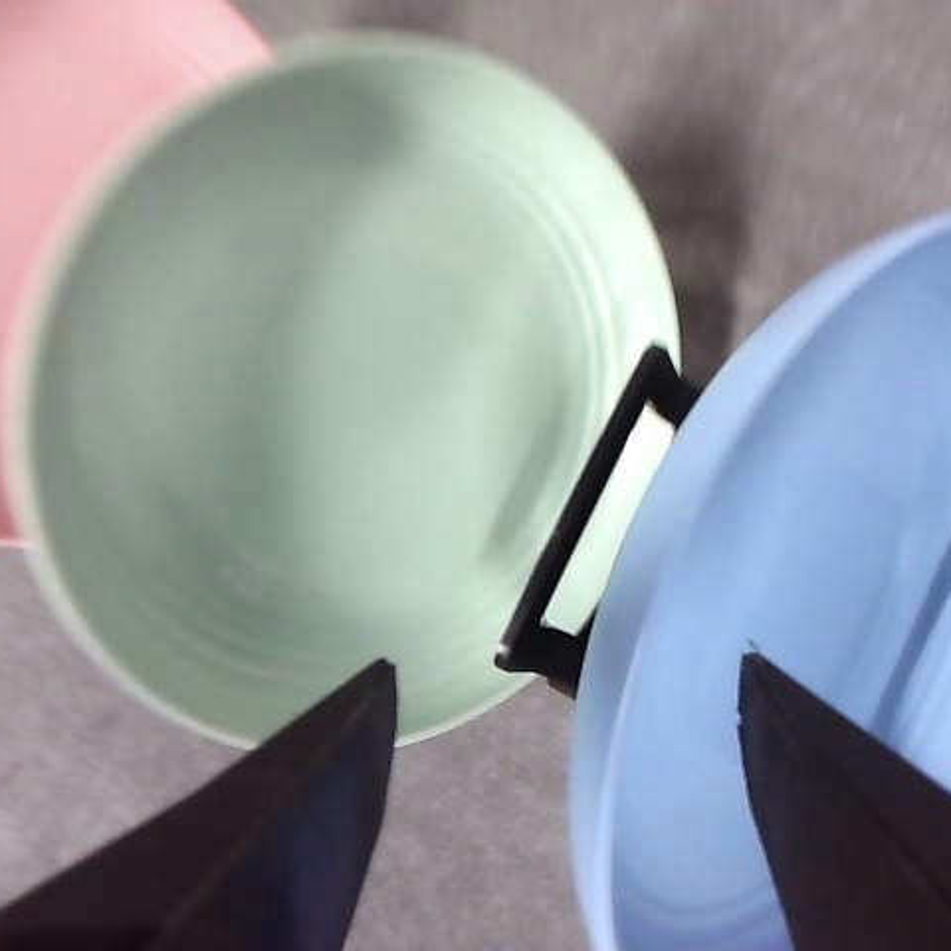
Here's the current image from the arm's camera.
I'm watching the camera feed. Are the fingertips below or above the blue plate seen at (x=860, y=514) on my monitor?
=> below
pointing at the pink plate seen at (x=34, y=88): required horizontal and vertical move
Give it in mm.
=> 180 to the left; 84 up
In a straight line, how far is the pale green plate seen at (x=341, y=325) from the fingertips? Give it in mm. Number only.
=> 171
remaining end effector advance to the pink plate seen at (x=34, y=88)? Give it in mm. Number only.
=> 228
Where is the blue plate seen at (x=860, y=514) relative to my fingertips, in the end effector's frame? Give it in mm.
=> 81 to the right; 27 down; 119 forward
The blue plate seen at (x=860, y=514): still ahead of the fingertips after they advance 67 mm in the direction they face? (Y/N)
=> Y
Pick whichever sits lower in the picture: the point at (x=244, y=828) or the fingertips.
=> the point at (x=244, y=828)
